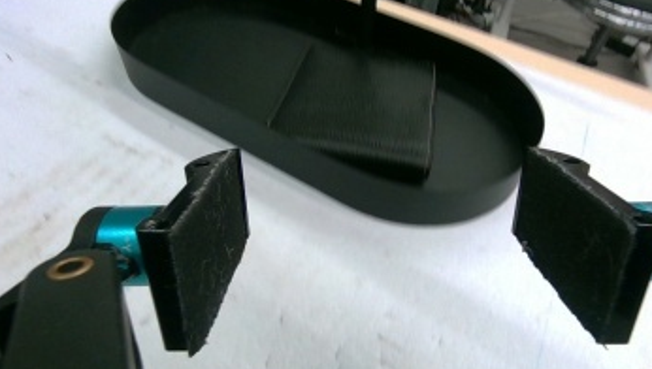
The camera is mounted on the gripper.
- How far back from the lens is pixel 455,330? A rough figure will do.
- 18 centimetres.
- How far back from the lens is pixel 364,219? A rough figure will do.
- 22 centimetres.
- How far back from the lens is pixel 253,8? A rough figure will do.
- 35 centimetres.
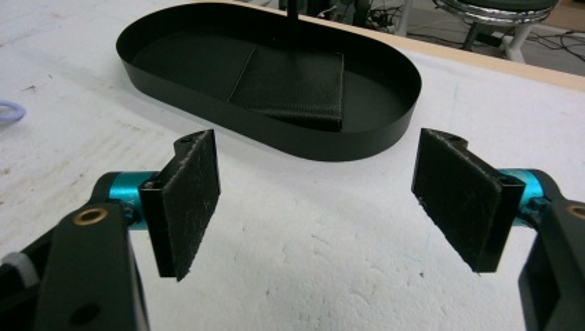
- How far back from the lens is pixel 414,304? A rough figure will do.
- 16 centimetres.
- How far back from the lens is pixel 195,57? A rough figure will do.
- 33 centimetres.
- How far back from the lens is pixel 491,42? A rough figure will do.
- 173 centimetres.
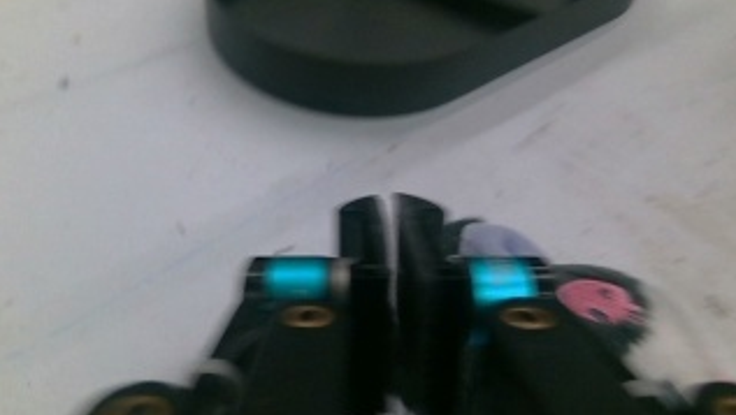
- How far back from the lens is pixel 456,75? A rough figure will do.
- 23 centimetres.
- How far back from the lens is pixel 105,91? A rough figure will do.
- 22 centimetres.
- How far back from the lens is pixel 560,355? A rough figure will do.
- 7 centimetres.
